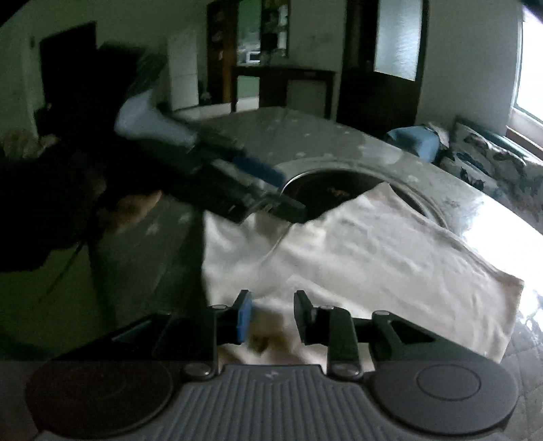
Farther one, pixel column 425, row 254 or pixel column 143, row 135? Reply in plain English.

Of the two, pixel column 425, row 254 and pixel column 143, row 135, the farther is pixel column 425, row 254.

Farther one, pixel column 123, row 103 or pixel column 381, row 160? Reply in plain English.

Of the two, pixel column 123, row 103 and pixel column 381, row 160, the farther is pixel column 381, row 160.

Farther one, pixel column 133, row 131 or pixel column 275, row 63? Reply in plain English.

Of the two, pixel column 133, row 131 and pixel column 275, row 63, the farther is pixel column 275, row 63.

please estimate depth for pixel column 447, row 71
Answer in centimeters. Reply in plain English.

The scene depth at pixel column 447, row 71 is 127.9 cm.

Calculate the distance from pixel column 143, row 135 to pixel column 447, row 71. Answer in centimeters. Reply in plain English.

In the real scene, pixel column 143, row 135 and pixel column 447, row 71 are separated by 219.3 cm, point to point.

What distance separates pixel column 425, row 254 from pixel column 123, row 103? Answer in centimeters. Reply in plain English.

A straight line from pixel column 425, row 254 to pixel column 123, row 103 would be 33.9 cm long.

